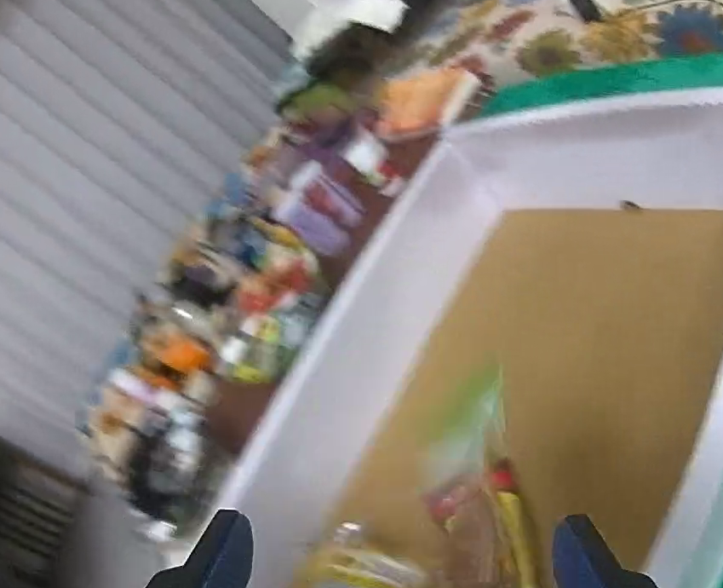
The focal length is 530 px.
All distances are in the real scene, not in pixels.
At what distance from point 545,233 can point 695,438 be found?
0.780ft

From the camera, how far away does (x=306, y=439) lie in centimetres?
40.8

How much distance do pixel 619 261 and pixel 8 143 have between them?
2.753 meters

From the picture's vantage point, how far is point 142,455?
766 mm

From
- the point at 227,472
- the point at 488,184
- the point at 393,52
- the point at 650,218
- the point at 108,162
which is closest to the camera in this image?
the point at 650,218

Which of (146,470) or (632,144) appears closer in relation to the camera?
(632,144)

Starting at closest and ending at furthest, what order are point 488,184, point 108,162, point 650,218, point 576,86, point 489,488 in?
point 489,488 → point 650,218 → point 488,184 → point 576,86 → point 108,162

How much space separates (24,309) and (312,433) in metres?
2.458

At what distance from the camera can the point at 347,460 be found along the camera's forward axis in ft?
1.417

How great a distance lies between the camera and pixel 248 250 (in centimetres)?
97.7

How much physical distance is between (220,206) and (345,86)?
1.740ft

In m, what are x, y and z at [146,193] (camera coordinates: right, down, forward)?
(-1.121, -0.555, 2.576)

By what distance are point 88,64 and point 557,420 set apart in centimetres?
285.9

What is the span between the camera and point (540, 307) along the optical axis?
15.67 inches

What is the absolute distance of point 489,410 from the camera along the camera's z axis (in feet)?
1.213

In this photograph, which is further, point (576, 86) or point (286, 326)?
point (286, 326)

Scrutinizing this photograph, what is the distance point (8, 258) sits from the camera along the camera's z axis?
2.182 meters

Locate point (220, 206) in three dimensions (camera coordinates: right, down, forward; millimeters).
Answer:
(-375, -241, 1368)

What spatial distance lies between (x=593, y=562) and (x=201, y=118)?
296.4cm

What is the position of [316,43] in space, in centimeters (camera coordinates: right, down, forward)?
(-14.3, -76.4, 145.9)

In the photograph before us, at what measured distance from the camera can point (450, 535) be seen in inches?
12.70

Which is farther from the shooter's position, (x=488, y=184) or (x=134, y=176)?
(x=134, y=176)

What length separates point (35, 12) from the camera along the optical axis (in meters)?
2.094
